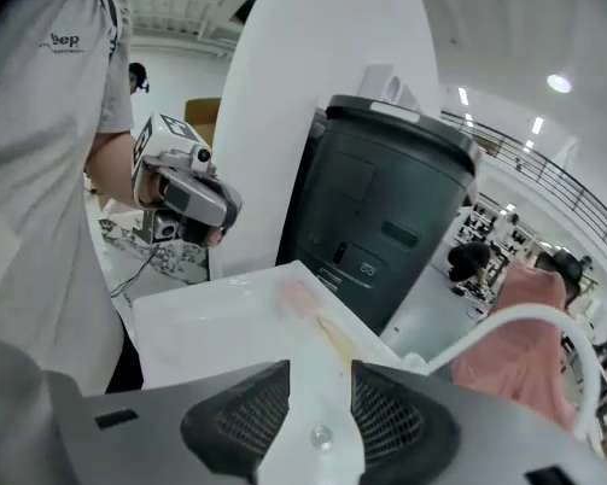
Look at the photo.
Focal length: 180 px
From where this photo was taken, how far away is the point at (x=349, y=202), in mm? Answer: Estimated at 568 mm.
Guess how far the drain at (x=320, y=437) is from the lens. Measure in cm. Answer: The depth is 19.2 cm.
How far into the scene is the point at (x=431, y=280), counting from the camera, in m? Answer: Roughly 2.015 m.
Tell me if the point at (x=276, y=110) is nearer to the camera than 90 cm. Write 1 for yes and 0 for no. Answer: 1
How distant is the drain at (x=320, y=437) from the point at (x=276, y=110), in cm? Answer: 76.4 cm or so.
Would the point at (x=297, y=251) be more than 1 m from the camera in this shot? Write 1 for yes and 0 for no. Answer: 0
